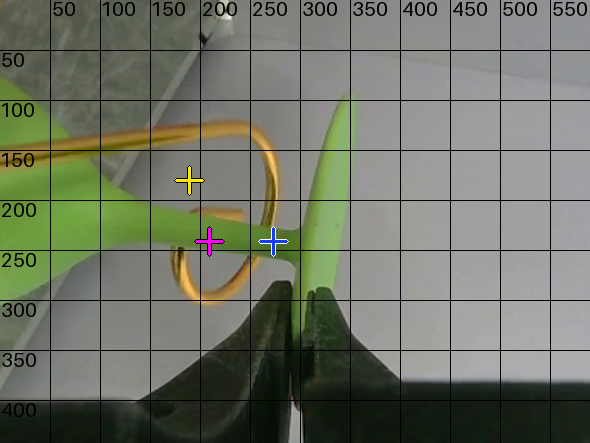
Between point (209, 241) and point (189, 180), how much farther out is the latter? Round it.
approximately 41 cm

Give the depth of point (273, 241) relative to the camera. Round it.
approximately 14 cm

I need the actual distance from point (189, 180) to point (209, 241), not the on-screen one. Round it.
approximately 42 cm

